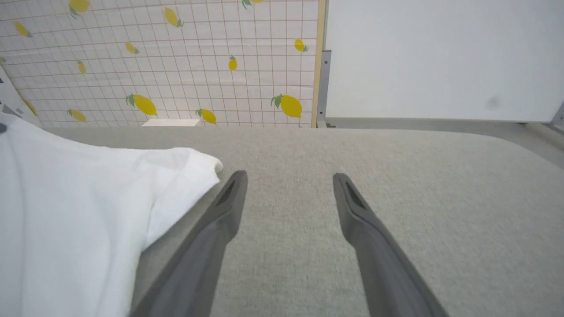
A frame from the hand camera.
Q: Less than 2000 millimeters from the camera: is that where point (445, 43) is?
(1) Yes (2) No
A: (1)
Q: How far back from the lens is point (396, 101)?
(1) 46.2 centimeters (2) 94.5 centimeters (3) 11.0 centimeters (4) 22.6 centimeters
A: (2)
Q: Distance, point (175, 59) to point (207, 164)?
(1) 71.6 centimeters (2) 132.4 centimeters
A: (1)
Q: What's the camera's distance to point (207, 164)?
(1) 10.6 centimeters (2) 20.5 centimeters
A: (2)
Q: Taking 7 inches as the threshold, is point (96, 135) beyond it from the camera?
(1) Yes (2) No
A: (1)
